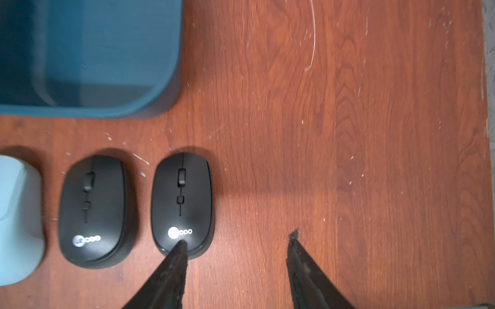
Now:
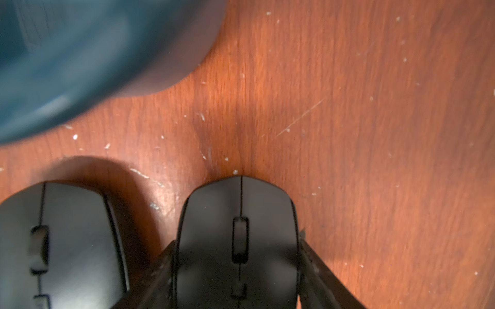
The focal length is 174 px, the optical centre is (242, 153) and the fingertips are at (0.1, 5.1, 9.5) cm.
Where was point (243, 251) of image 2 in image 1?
[183, 182]
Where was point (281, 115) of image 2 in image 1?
[206, 130]
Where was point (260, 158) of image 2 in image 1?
[197, 149]
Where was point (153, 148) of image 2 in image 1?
[146, 145]
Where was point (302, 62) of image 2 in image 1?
[214, 109]
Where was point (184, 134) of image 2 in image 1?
[161, 138]
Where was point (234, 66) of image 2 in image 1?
[185, 109]
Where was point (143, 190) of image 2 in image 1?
[138, 165]
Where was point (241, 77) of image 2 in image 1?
[188, 114]
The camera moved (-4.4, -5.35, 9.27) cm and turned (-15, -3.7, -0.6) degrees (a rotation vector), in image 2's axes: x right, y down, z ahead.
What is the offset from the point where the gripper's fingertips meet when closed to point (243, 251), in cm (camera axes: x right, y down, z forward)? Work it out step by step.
Same point in image 1: (183, 182)
Lens distortion: small
Corrected for the turn = (183, 182) rotated by (15, 3.7, 0.6) degrees = (196, 135)
Parallax in y = 135 - 251 = -116 px
Pixels from centre = 135 - 153 = -18 px
Depth = (focal length · move down - pixels from centre · move ahead) / parallax = (174 · (-5.35) - (-18) · 9.27) / (-116) = (-930.9 - (-166.86)) / (-116) = -764.04 / (-116) = 6.6 cm
Right of the camera ≈ 0.0 cm
Down from the camera ≈ 3.5 cm
From the fingertips = (right, down, depth) - fingertips = (0.0, 3.5, 6.6) - (0.1, 5.1, 9.5) = (-0.1, -1.6, -2.9) cm
Between the fingers? no
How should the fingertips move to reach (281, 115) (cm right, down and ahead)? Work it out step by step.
Same point in image 1: (206, 130)
Lens distortion: small
Corrected for the turn = (206, 130) rotated by (15, 3.7, 0.6) degrees = (216, 81)
Parallax in x = 216 - 281 = -65 px
Pixels from centre = 216 - 242 = -26 px
Depth = (focal length · move right - pixels from centre · move ahead) / parallax = (174 · (-4.4) - (-26) · 9.27) / (-65) = (-765.6 - (-241.02)) / (-65) = -524.58 / (-65) = 8.1 cm
Right of the camera = (x - centre x) · depth / focal length = (281 - 242) · 8.1 / 174 = 1.8 cm
Down from the camera = (y - centre y) · depth / focal length = (115 - 153) · 8.1 / 174 = -1.8 cm
From the fingertips = (right, down, depth) - fingertips = (1.8, -1.8, 8.1) - (0.1, 5.1, 9.5) = (1.7, -6.9, -1.4) cm
Between the fingers? no
